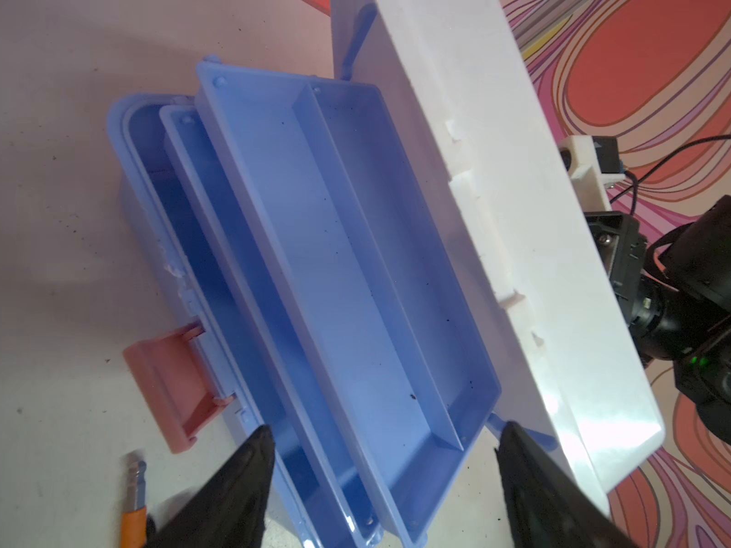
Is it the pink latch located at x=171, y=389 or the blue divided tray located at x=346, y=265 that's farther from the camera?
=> The blue divided tray
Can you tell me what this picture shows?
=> An open blue plastic box with empty trays and a white lid sits on a pale surface, with dark gripper fingers in front and a robot arm or similar equipment behind it.
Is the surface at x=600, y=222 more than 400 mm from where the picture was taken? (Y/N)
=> N
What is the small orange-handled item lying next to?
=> The blue plastic box
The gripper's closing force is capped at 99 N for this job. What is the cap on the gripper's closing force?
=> 99 N
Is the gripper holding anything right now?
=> No, it looks empty
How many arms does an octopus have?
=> An octopus has eight arms.
